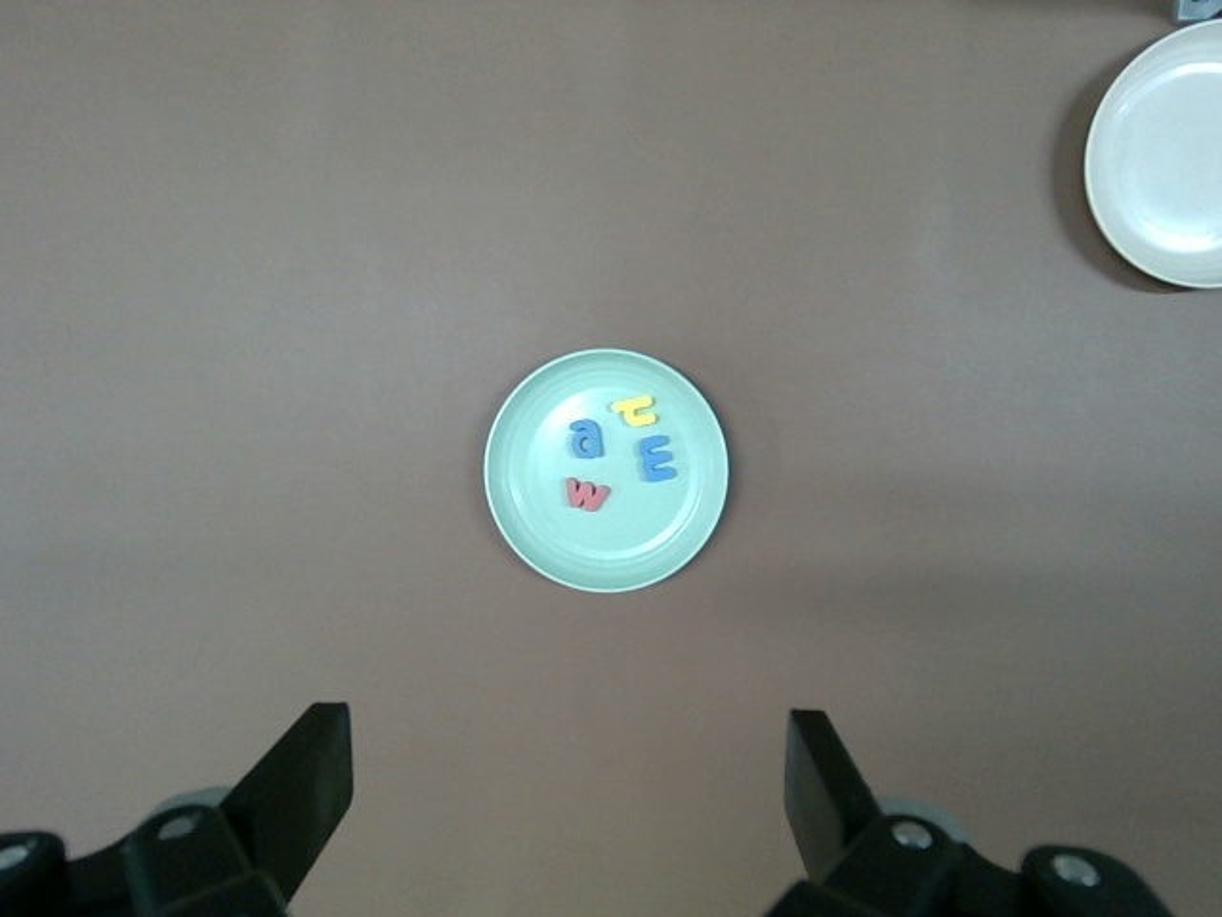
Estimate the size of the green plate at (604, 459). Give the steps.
Real span ≈ 19.9 cm
Edge pixels: (485, 470), (728, 470)
Span in pixels = 728 - 485 = 243 px
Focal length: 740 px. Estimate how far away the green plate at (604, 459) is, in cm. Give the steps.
Distance = focal length · real span / span in pixels = 740 · 19.9 / 243 = 60.6 cm
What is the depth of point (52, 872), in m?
0.10
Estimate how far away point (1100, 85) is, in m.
0.59
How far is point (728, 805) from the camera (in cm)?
65.0
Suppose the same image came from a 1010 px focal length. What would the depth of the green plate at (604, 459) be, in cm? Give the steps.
Distance = focal length · real span / span in pixels = 1010 · 19.9 / 243 = 82.7 cm
